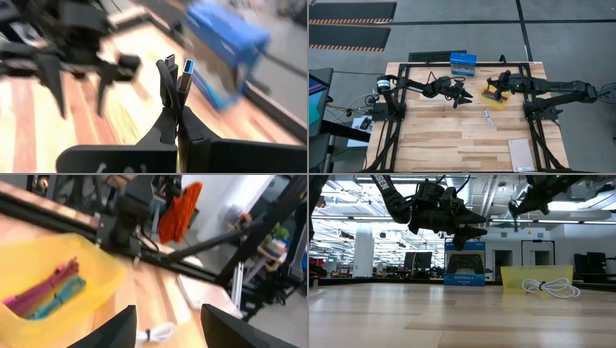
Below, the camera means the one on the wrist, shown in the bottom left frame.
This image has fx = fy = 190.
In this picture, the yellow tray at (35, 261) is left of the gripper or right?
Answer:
left
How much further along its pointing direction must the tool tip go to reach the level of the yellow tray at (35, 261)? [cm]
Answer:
17 cm
